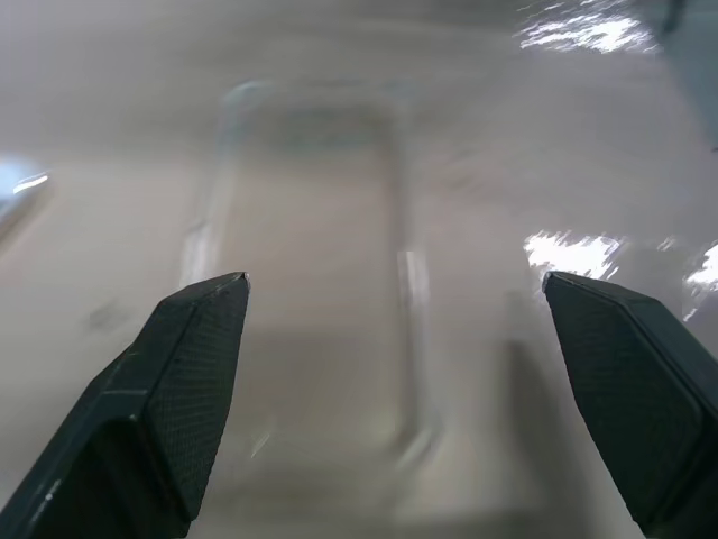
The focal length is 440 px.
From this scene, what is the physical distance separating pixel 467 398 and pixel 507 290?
1.19 inches

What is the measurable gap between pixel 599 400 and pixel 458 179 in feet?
0.246

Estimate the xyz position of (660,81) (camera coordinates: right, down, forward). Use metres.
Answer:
(0.110, -0.069, 0.160)

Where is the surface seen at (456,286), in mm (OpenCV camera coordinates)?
(24, 4, 112)

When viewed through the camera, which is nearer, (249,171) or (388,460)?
(388,460)

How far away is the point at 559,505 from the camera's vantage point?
83mm

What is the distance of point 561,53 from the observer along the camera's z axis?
0.560ft

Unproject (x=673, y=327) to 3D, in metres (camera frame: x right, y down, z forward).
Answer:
(0.048, 0.009, 0.067)

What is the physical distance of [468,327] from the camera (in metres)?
0.106

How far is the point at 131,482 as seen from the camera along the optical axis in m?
0.058

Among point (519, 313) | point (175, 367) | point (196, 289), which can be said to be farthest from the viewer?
point (519, 313)

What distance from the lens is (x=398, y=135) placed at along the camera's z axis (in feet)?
0.468

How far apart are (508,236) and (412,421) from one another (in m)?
0.056

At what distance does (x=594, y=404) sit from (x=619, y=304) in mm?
19

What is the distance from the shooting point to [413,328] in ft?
0.347

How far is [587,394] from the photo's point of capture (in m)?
0.081

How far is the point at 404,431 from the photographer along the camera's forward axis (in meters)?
0.093

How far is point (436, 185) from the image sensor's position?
13.0 cm

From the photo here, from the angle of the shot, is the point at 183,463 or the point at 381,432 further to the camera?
the point at 381,432

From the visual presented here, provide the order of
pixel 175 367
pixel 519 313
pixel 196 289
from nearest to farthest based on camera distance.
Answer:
pixel 175 367 → pixel 196 289 → pixel 519 313

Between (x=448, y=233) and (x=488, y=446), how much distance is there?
55 mm

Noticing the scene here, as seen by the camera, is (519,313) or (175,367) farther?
(519,313)

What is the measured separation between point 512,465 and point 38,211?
14.1 cm
